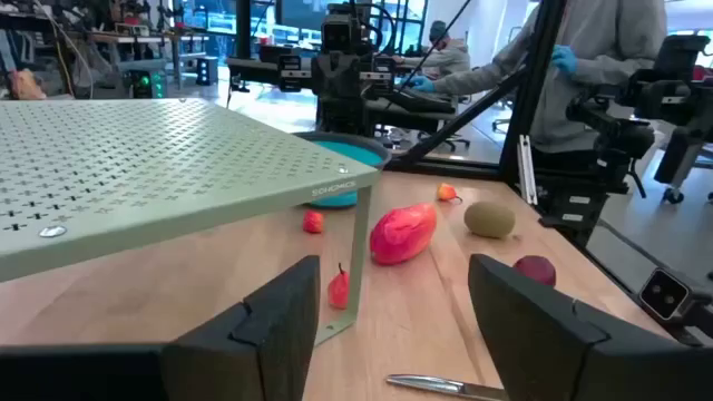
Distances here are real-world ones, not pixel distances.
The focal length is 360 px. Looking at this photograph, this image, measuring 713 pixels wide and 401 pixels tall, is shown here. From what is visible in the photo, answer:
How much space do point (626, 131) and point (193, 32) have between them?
521.6 centimetres

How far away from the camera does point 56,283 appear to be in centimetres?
34.1

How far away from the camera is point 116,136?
0.286 meters

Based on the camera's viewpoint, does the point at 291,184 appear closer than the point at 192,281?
Yes

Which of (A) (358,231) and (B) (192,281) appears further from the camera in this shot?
(B) (192,281)

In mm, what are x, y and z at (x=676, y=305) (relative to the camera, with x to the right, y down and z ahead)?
(328, 105, 368)

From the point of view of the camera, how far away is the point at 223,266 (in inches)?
15.59

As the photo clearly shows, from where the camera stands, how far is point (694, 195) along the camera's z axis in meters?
3.464

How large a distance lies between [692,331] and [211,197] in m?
0.477

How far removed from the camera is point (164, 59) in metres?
4.645

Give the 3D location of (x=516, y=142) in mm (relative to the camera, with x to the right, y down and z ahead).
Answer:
(327, -129, 748)

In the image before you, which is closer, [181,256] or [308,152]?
[308,152]

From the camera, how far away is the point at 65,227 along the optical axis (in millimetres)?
158

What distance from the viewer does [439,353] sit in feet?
1.036

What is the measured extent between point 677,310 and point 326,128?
619mm

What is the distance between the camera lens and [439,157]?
818 mm

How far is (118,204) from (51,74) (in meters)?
4.976

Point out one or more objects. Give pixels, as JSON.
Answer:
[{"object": "person", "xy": [596, 67]}]
